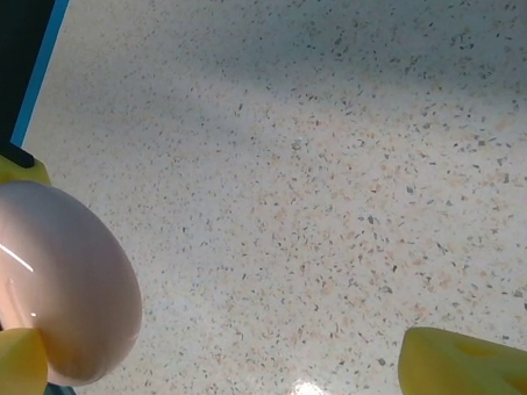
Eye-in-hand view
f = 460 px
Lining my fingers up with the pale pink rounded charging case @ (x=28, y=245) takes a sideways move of 3.7 cm to the left.
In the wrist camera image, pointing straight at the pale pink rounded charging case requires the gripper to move up.
